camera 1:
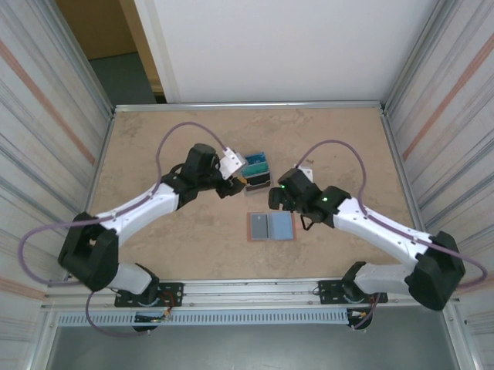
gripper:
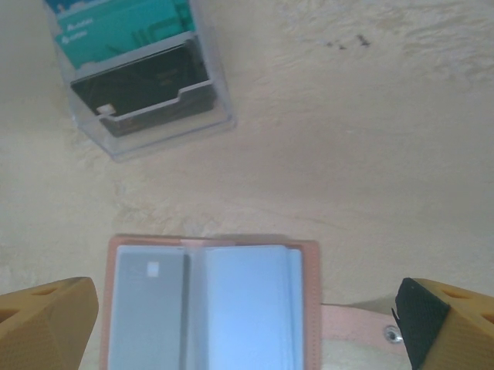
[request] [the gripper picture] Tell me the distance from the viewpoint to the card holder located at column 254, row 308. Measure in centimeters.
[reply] 20.6 cm
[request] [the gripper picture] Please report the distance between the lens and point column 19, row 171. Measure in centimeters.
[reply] 26.8 cm
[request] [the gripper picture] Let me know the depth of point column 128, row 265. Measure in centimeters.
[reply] 22.8 cm
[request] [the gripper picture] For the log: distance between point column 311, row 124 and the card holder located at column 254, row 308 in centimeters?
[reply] 13.8 cm
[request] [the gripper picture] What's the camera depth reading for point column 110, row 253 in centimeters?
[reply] 24.0 cm
